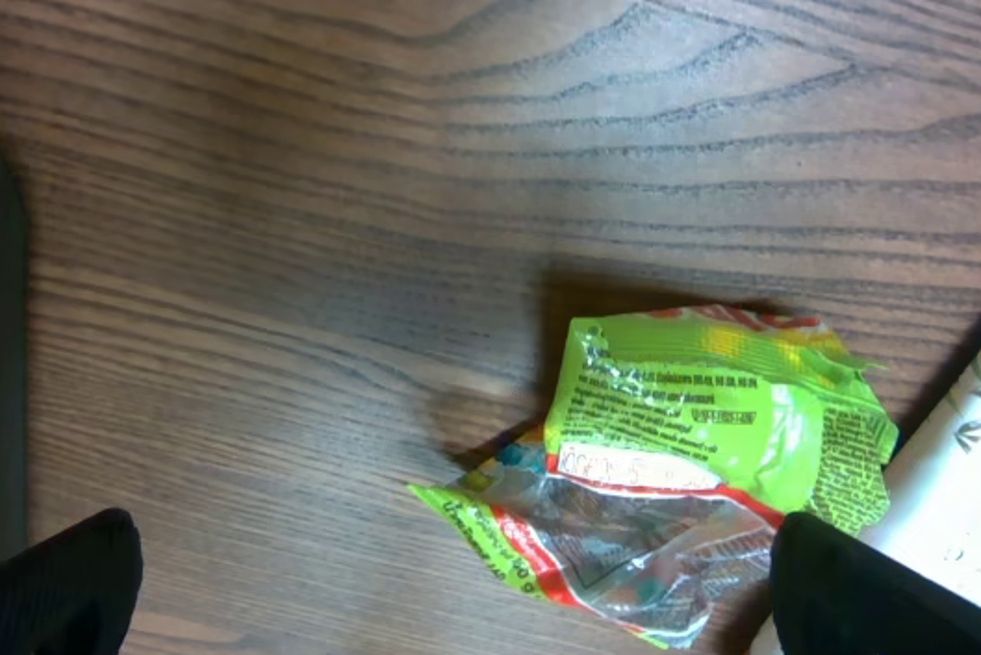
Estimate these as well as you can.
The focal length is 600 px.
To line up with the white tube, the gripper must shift right.
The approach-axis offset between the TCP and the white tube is 8.2 cm.
